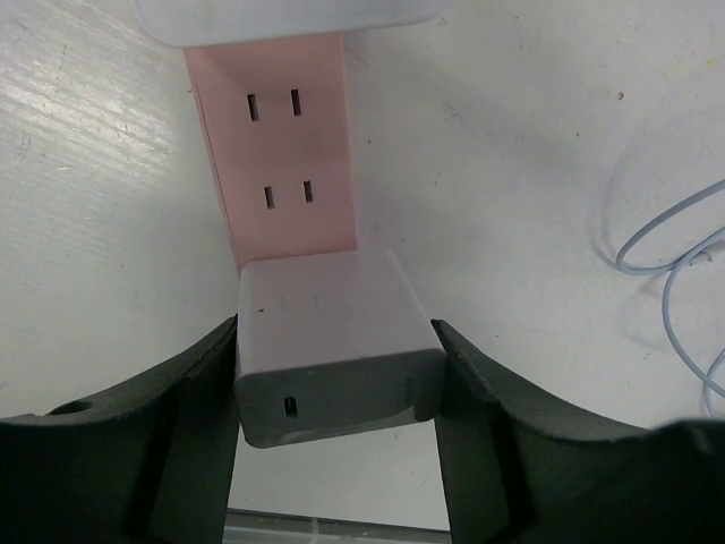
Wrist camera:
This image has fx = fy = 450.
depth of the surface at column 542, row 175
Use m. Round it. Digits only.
0.18
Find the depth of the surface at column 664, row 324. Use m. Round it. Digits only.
0.25
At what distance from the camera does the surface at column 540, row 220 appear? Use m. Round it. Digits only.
0.20
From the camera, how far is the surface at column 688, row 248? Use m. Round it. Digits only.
0.22
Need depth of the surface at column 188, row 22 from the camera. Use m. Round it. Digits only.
0.06
